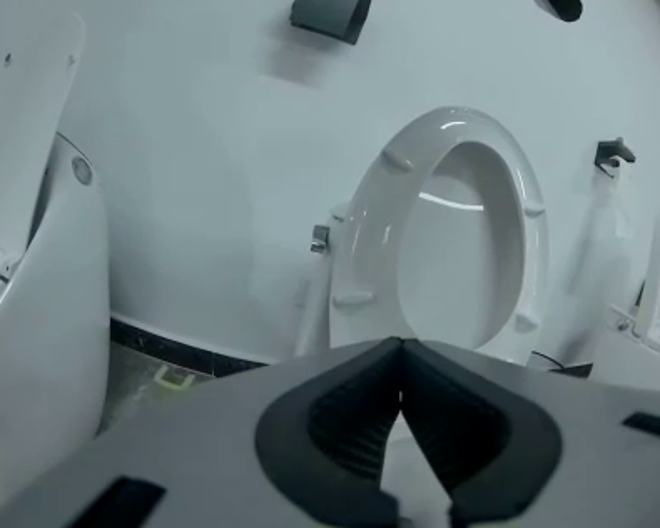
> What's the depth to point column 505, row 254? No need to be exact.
In camera coordinates, point column 505, row 254 has a depth of 14 in.
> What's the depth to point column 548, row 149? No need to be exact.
In camera coordinates, point column 548, row 149 has a depth of 22 in.
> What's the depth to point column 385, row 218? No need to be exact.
In camera coordinates, point column 385, row 218 has a depth of 12 in.
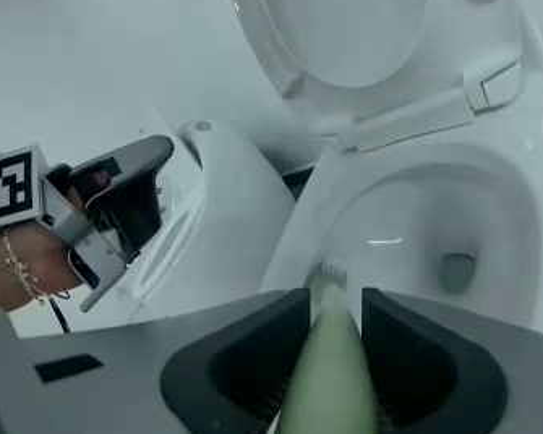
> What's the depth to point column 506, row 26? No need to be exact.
In camera coordinates, point column 506, row 26 has a depth of 5 in.
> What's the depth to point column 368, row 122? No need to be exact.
In camera coordinates, point column 368, row 122 has a depth of 12 in.
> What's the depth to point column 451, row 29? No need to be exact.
In camera coordinates, point column 451, row 29 has a depth of 6 in.
